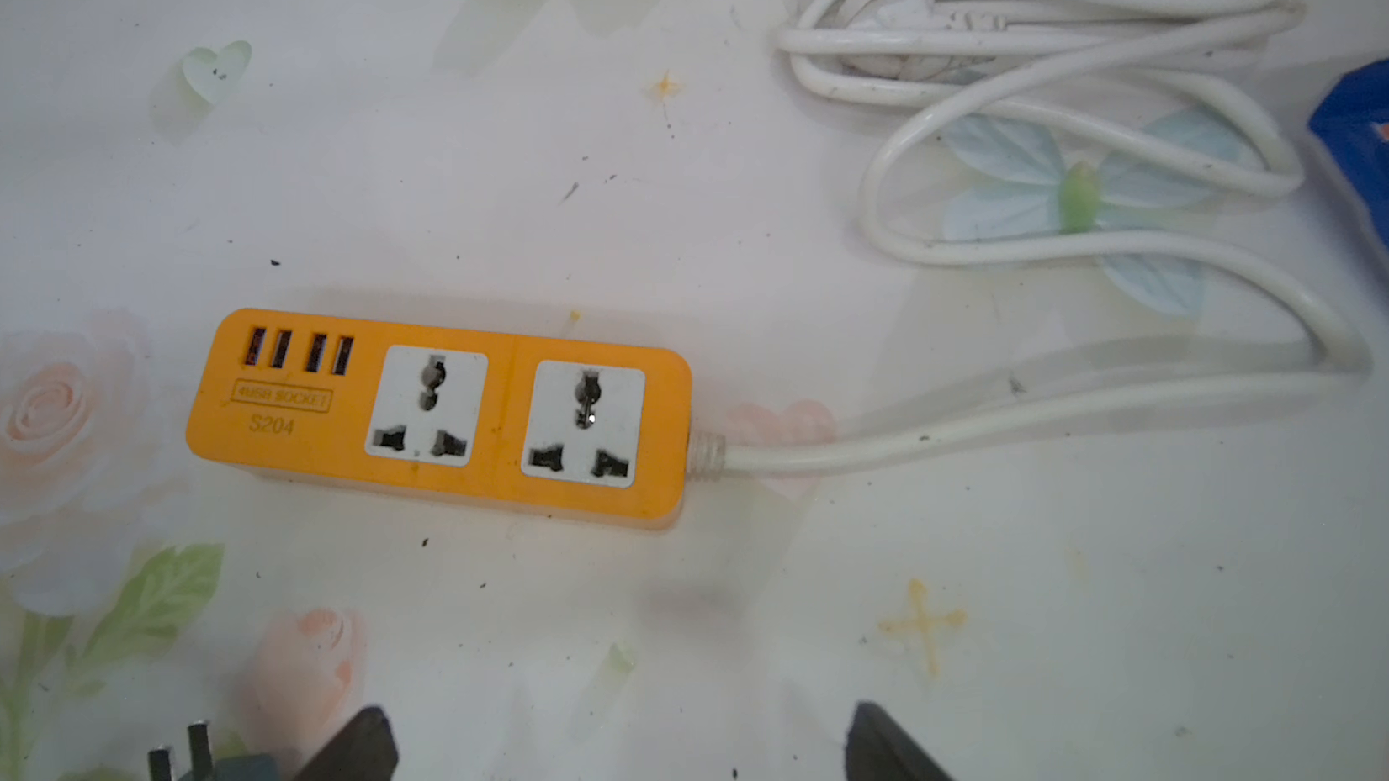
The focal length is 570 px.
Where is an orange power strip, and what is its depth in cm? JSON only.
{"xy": [483, 417], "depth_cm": 17.2}
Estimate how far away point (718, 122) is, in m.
0.229
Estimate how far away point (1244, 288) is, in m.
0.192
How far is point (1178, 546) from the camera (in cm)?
17.4
